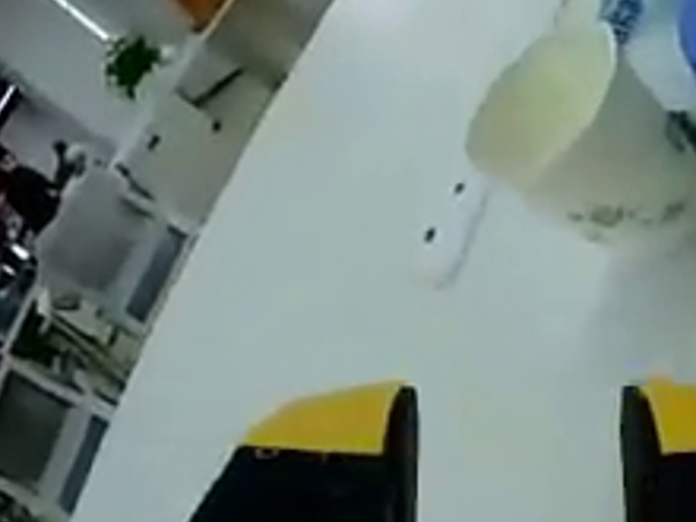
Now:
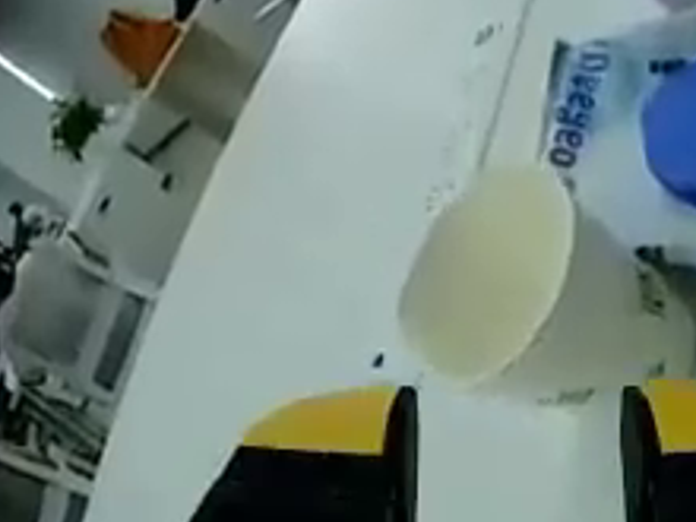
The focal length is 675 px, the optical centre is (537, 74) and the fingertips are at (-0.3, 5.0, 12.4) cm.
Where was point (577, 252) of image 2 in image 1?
[620, 86]
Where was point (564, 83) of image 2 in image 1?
out of view
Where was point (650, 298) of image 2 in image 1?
[676, 142]
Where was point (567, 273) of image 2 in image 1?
[611, 95]
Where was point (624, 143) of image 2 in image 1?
[664, 38]
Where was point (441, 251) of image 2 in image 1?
[508, 91]
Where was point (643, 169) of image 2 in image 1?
[679, 56]
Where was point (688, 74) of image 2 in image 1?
out of view
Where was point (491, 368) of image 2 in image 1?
[540, 165]
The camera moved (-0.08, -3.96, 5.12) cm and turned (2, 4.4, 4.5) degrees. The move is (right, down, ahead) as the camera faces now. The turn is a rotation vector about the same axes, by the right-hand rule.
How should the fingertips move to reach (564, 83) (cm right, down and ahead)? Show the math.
In image 1: out of view, so can't triangulate
Depth by eye ≈ 32.1 cm
Right of the camera = (x - centre x) · depth / focal length = (564 - 537) · 32.1 / 675 = 1.3 cm
Down from the camera = (y - centre y) · depth / focal length = (83 - 74) · 32.1 / 675 = 0.4 cm
From the fingertips = (right, down, depth) - fingertips = (1.3, 0.4, 32.1) - (-0.3, 5.0, 12.4) = (1.6, -4.6, 19.7) cm
Is that point where the fingertips would close? no
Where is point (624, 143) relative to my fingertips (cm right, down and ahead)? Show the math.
In image 1: (664, 38)
Lens distortion: small
Without the rotation = (664, 38) rotated by (-2, -4.4, -4.5) degrees = (609, 54)
Shift in y = 54 - 143 = -89 px
Pixels from centre = 54 - 74 = -20 px
Depth = (focal length · move down - pixels from centre · move ahead) / shift = (675 · (-3.96) - (-20) · 5.12) / (-89) = (-2673 - (-102.4)) / (-89) = -2570.6 / (-89) = 28.9 cm
Right of the camera = (x - centre x) · depth / focal length = (624 - 537) · 28.9 / 675 = 3.7 cm
Down from the camera = (y - centre y) · depth / focal length = (143 - 74) · 28.9 / 675 = 3.0 cm
From the fingertips = (right, down, depth) - fingertips = (3.7, 3.0, 28.9) - (-0.3, 5.0, 12.4) = (4.0, -2.0, 16.5) cm
Is that point where the fingertips would close? no
